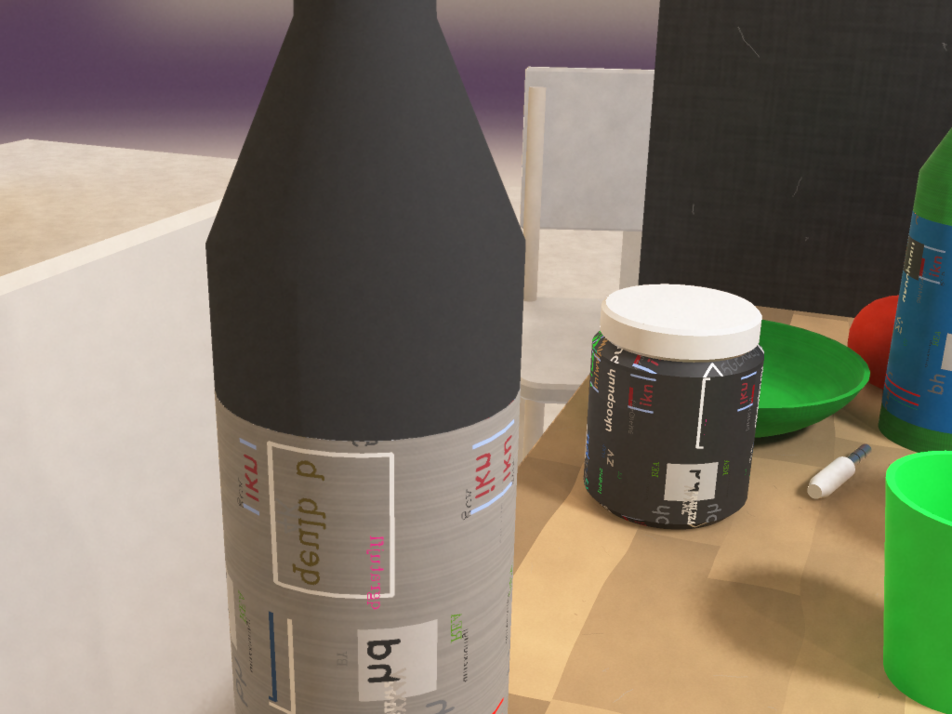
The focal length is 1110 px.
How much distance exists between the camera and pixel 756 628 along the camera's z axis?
17.36 inches

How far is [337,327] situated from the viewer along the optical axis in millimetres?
234

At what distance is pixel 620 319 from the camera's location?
495mm

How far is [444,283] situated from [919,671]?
262mm

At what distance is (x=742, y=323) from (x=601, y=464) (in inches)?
3.64

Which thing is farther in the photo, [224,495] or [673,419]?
[673,419]

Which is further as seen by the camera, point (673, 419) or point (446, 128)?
point (673, 419)

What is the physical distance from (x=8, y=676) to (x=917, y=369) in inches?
18.76

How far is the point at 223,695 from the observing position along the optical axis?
0.69 m

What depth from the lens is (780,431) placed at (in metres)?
0.59

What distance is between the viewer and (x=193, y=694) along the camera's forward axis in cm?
65.8

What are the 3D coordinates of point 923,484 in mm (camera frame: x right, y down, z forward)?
(169, 48, 417)

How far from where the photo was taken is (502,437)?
0.865 feet

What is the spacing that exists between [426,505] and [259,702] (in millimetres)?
74

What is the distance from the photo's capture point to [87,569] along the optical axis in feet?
1.79

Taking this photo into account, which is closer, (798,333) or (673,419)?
(673,419)

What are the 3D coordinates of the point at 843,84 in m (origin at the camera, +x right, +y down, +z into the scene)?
(0.257, -0.190, 0.772)
